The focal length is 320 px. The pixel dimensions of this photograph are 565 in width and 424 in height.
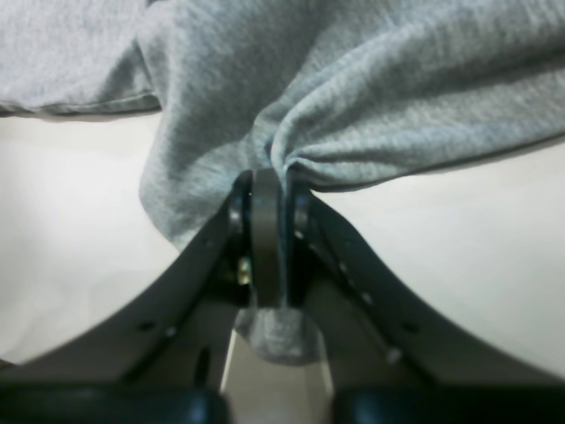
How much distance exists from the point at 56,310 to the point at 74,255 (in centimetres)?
2.4

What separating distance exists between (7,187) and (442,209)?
167 mm

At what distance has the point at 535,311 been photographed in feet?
0.29

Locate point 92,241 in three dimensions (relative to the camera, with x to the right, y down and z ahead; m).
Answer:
(-0.073, 0.011, 0.127)

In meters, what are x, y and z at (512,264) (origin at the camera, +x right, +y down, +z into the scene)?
(0.068, 0.015, 0.091)

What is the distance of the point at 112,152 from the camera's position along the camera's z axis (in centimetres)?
12.5

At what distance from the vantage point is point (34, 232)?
134 mm

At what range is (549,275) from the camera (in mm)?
89

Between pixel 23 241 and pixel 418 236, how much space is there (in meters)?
0.15

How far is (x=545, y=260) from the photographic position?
89 millimetres

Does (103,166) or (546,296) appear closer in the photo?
(546,296)

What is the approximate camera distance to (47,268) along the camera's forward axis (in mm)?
133

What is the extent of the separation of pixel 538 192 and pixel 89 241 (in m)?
0.15

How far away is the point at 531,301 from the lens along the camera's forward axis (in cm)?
9.0

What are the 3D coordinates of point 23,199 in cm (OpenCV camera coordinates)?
(-10.5, -0.5, 13.5)

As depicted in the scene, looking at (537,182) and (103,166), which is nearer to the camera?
(537,182)

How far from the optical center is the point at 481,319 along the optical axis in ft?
0.31

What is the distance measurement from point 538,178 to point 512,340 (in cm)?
4.8

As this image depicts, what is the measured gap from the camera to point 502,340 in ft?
0.30
